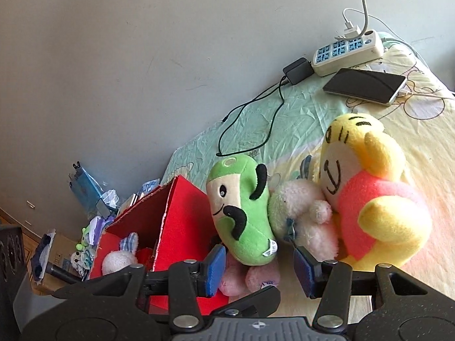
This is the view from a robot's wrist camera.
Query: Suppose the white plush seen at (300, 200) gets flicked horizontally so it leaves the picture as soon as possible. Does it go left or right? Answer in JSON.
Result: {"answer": "right"}
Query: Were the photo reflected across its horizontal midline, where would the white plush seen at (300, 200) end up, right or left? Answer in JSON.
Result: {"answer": "right"}
